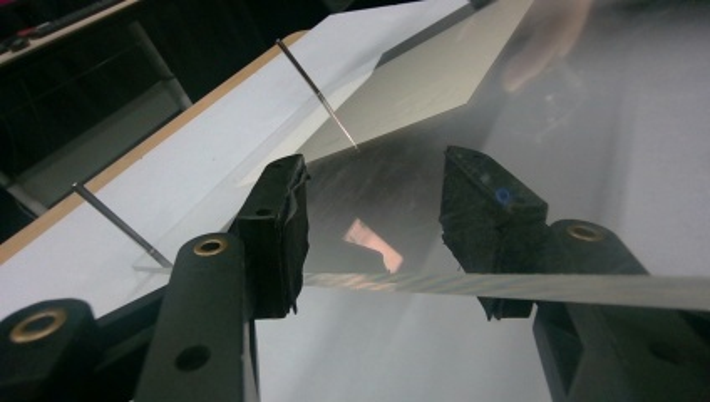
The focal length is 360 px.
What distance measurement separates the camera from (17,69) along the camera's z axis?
0.898 meters

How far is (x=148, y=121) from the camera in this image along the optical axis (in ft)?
5.604

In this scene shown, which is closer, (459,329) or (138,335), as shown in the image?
(138,335)

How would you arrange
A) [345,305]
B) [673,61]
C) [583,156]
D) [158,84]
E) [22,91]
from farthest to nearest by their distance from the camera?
[158,84] > [22,91] > [673,61] > [583,156] > [345,305]

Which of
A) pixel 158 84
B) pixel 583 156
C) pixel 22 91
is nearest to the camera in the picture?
pixel 583 156

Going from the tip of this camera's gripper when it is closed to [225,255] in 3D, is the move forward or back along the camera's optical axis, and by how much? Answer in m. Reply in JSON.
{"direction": "back", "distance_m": 0.032}

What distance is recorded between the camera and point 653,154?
0.662ft

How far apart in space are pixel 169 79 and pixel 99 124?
1.194ft

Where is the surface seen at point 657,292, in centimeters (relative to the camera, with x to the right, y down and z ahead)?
(4.8, 1.4, 5.7)

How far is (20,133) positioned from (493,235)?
1.928 metres

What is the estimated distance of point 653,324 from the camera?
5.4 cm

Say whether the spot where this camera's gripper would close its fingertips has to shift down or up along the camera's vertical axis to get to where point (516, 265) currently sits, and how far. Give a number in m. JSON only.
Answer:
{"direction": "down", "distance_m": 0.019}

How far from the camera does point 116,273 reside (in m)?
0.264

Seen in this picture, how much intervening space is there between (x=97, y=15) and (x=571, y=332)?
1465mm

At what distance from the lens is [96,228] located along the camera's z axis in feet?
1.054

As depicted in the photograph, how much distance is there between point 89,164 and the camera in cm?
154.6

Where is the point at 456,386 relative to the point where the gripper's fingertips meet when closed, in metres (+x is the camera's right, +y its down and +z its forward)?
(0.036, 0.078, 0.037)

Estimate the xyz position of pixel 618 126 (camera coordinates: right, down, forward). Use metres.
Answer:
(0.166, -0.047, 0.227)

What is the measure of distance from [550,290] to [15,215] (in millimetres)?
1924

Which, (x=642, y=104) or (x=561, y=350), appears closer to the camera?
(x=561, y=350)

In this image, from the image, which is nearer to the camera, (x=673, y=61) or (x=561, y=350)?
(x=561, y=350)

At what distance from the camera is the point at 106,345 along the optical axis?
6.5 centimetres

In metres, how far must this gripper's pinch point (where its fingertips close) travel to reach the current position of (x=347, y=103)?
0.264

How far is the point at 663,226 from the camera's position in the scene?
0.169 metres

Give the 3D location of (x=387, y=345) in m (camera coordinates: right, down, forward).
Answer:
(0.015, 0.066, 0.165)

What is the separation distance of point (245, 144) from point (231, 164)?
0.108ft

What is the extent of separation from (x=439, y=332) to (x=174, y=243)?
20.5 cm
